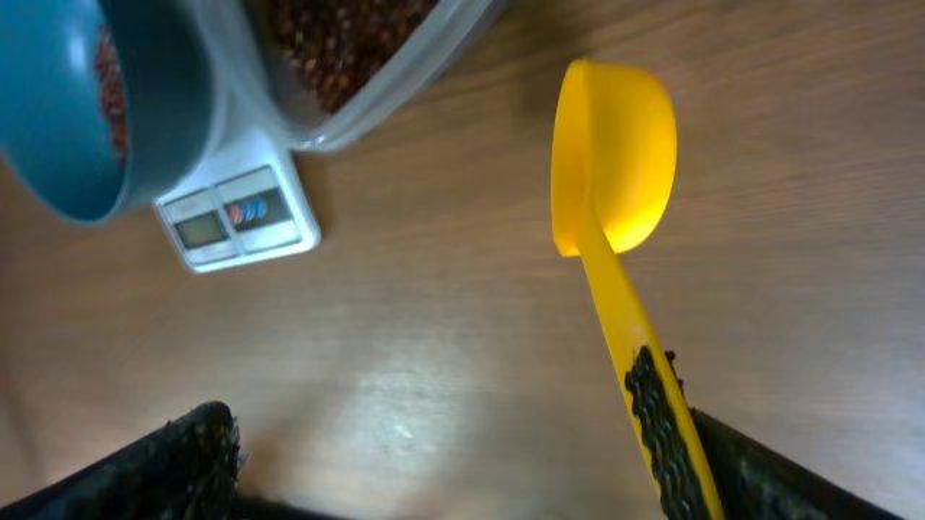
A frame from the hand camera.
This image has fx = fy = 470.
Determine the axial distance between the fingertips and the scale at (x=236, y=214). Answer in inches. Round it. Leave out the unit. 10
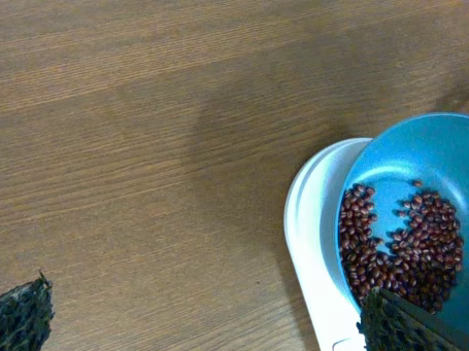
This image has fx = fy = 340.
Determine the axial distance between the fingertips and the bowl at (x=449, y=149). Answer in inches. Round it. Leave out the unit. 7
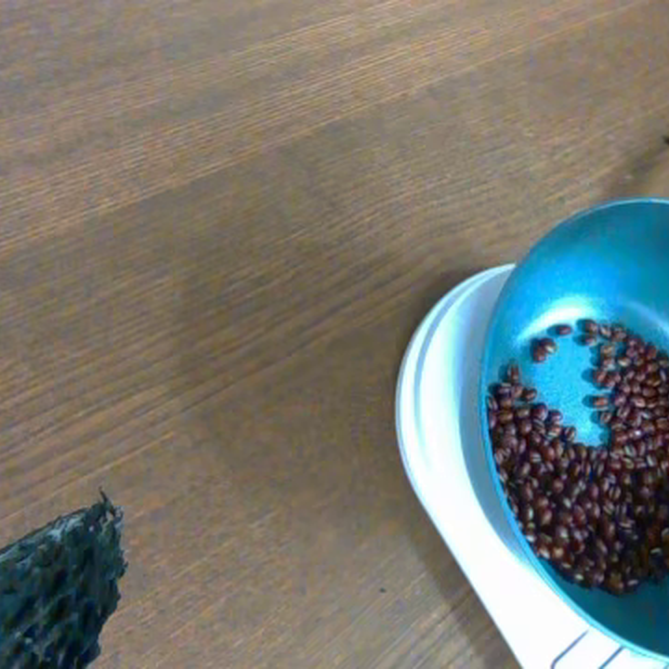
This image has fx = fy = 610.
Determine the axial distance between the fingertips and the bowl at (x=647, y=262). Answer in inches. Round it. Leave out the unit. 7
